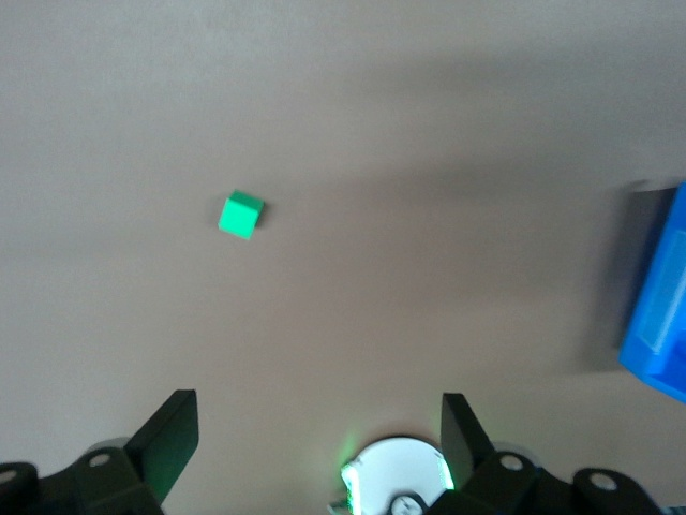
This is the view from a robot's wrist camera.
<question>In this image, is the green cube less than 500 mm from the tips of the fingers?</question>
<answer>Yes.</answer>
